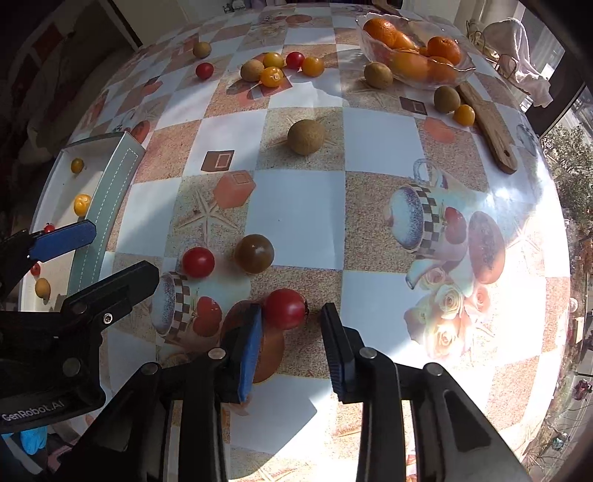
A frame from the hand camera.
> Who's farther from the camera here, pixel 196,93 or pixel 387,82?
pixel 196,93
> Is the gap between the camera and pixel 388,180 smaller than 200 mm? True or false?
true
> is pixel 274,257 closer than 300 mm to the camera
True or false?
true
